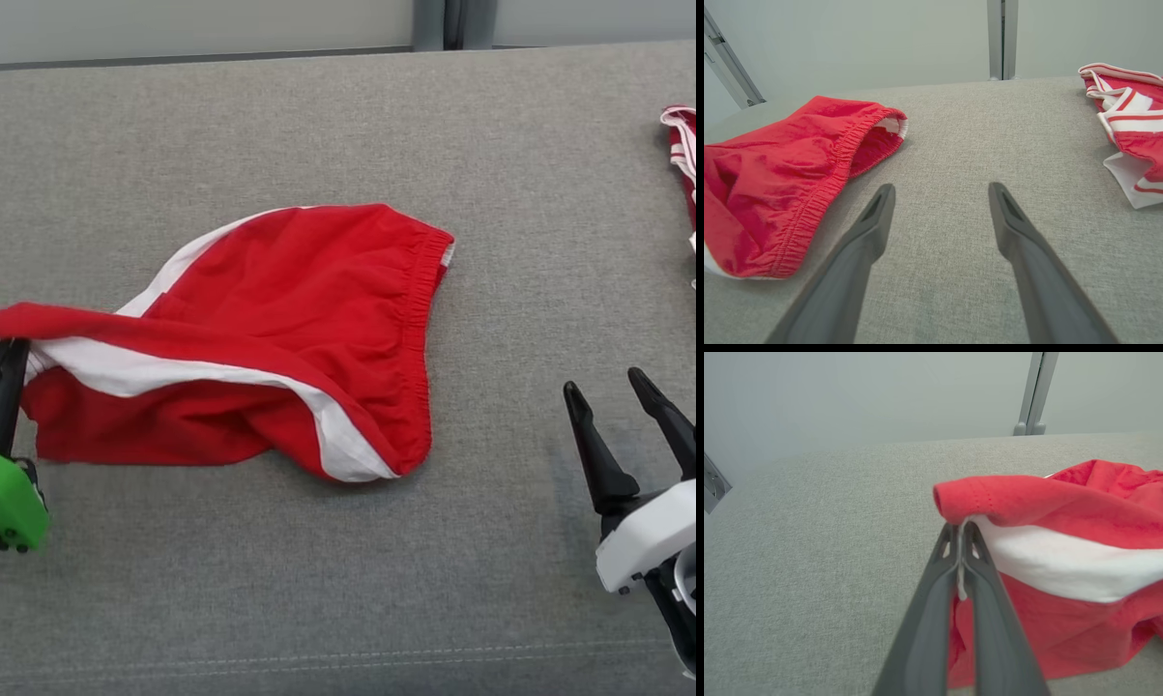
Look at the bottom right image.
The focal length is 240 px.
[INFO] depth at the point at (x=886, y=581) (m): 0.209
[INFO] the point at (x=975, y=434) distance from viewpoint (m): 0.753
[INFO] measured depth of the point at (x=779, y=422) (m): 0.668
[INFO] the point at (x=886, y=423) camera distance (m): 0.701
